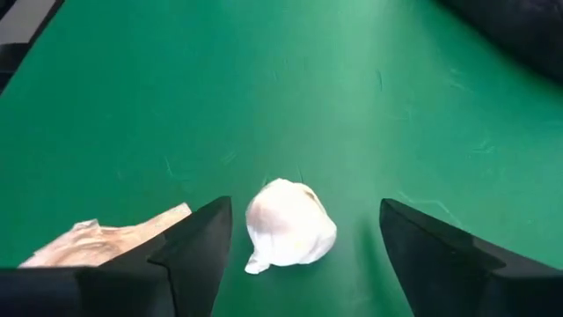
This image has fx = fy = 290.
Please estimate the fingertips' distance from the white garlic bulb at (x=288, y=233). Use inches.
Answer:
0.5 inches
